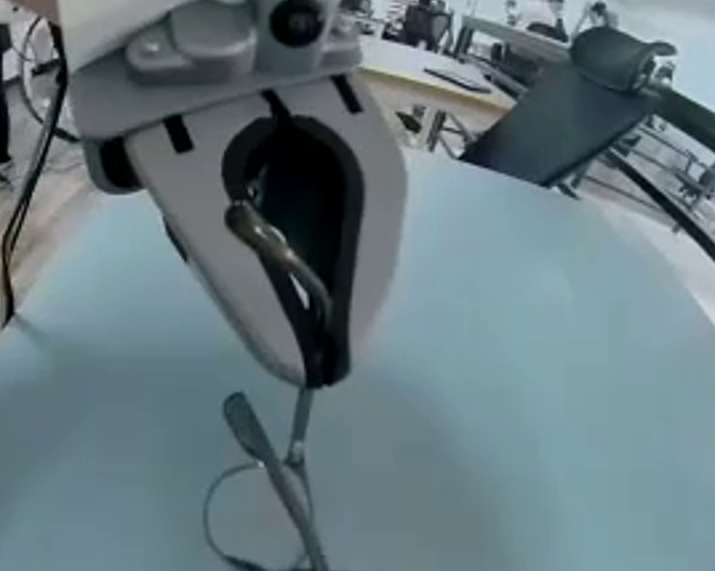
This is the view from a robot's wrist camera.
Prompt: Given 70 mm, is point (193, 470) nearer the camera than that? Return a boolean.
Response: False

Prompt: What is the depth value of point (625, 100) (mm)? Answer in a sentence.
Response: The camera is 792 mm from point (625, 100).

Prompt: i need the depth for point (345, 228)
In mm, please. Tell me briefly.
Response: 144 mm or so.

Prompt: Is point (657, 390) less than 500 mm out from the lens? Return a boolean.
Response: True

Prompt: If I drew a straight line from point (345, 228) to point (657, 390), how long would it be (mm)? Tell me briefly.
Response: 367 mm or so.

Prompt: distance from camera to point (390, 366) (mm)? Tell me briefly.
Response: 269 mm or so.

Prompt: Please tell me the depth of point (500, 289) as seen from the camera. In mm, please. Tell me briefly.
Response: Around 383 mm.

